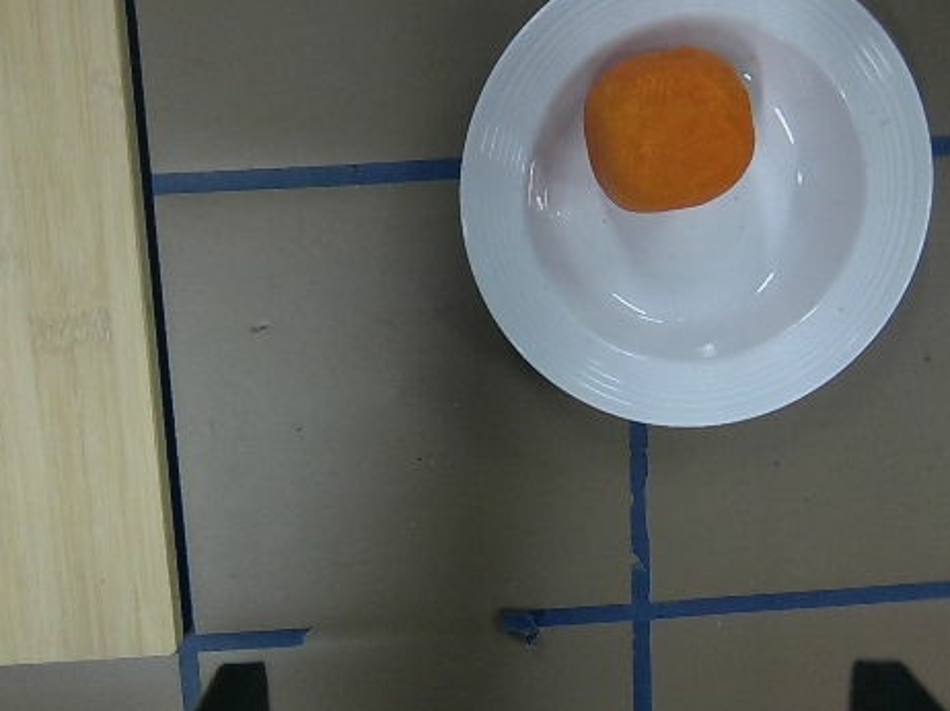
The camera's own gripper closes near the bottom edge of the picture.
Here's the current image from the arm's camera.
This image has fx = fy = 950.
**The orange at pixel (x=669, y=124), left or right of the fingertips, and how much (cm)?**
6.7 cm right

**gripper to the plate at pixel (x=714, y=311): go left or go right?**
Right

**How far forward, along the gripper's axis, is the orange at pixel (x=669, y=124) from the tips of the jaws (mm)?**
256 mm

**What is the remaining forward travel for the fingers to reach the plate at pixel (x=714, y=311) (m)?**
0.322 m

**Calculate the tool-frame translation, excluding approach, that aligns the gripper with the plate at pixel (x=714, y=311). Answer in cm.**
10.4 cm right and 3.8 cm up

